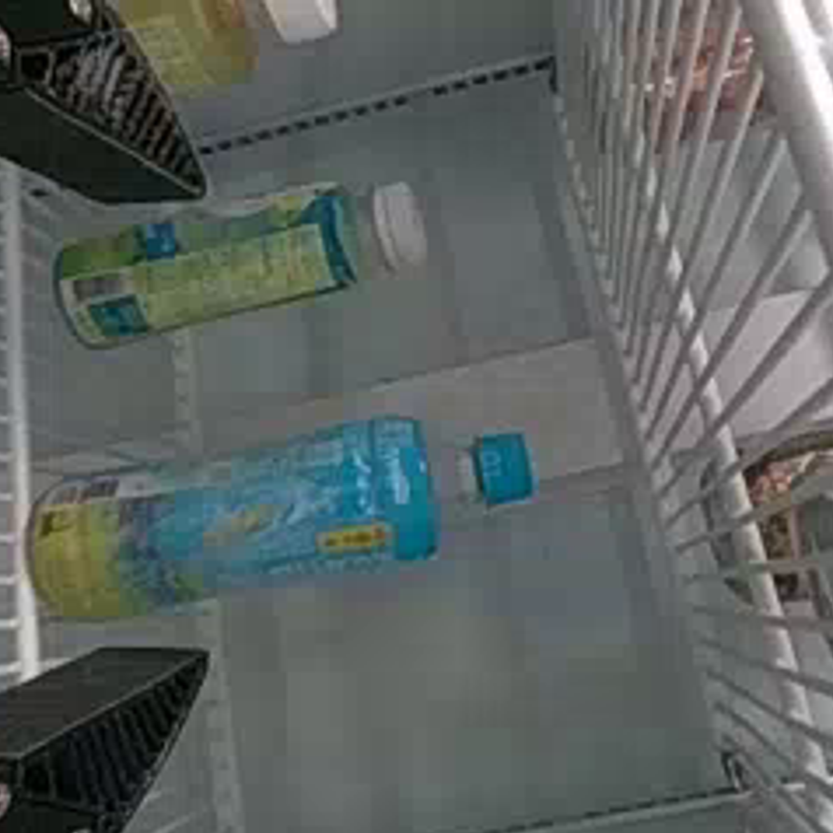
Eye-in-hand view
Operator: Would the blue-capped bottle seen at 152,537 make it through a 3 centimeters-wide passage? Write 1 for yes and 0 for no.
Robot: 0
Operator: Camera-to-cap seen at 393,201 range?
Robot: 36.4 centimeters
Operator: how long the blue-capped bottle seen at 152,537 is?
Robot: 20.5 centimeters
